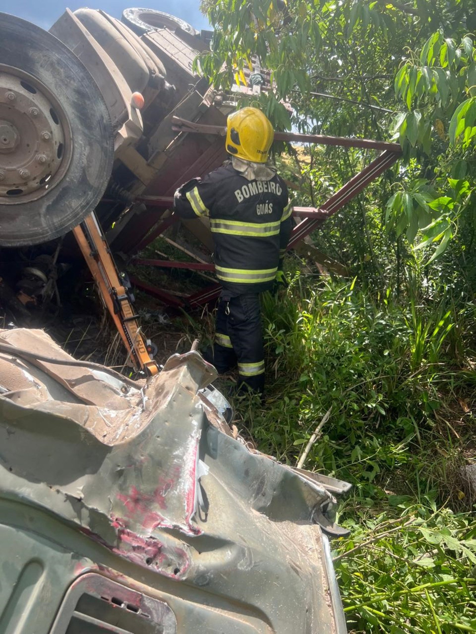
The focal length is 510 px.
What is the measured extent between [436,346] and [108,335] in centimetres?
204

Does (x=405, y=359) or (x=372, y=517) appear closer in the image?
(x=372, y=517)

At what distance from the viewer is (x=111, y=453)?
1.14 metres

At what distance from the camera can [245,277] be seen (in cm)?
312

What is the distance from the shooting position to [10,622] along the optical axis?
2.91 ft

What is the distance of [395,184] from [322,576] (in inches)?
121

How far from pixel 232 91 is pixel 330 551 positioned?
9.50 ft

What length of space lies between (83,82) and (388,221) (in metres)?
1.50

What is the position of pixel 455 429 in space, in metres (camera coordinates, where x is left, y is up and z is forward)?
(-1.19, -0.62, 2.78)

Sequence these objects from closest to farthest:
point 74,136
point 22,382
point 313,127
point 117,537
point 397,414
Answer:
point 117,537 → point 22,382 → point 74,136 → point 397,414 → point 313,127

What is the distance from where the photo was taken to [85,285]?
3615 mm

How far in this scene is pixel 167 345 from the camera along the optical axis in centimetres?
361

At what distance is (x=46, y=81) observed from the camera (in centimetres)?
225

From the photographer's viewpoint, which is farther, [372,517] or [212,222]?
[212,222]

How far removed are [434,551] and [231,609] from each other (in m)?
1.31

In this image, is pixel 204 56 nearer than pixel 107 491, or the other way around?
pixel 107 491

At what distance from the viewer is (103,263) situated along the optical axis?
273cm

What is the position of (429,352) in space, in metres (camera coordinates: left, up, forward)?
(-1.09, -0.20, 2.88)

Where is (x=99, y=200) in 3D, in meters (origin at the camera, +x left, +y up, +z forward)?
(0.68, 0.57, 2.50)

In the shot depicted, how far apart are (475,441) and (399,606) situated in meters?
1.22

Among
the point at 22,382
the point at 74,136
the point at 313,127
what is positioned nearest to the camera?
the point at 22,382

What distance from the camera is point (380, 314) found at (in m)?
3.01

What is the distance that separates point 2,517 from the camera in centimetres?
95
